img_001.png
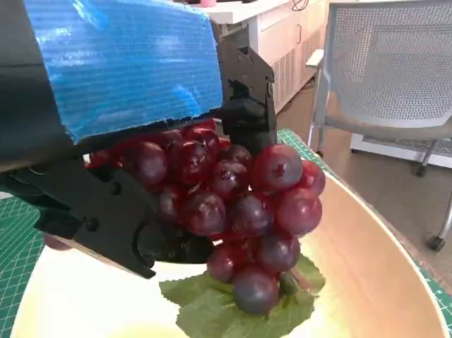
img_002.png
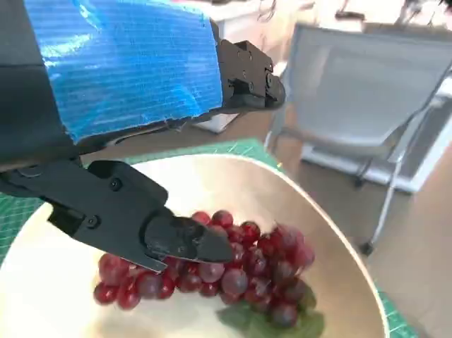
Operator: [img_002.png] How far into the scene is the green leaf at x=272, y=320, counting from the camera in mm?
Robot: 198 mm
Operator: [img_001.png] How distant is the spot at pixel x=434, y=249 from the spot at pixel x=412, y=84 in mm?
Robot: 598 mm
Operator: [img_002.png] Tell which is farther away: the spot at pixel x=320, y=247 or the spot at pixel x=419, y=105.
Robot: the spot at pixel x=419, y=105
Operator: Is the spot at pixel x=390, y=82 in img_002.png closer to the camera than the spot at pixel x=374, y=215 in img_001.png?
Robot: no
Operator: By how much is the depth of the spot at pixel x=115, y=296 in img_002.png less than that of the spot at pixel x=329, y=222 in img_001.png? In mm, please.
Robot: 40 mm
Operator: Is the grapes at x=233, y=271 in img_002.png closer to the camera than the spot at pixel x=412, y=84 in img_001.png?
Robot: yes
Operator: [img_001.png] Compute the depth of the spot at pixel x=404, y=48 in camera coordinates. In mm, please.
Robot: 838 mm
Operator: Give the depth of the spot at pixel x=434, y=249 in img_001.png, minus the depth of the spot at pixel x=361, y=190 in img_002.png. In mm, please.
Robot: -484 mm
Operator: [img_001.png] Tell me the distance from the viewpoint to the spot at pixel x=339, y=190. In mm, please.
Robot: 229 mm
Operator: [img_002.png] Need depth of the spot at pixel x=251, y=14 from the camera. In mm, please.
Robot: 1763 mm
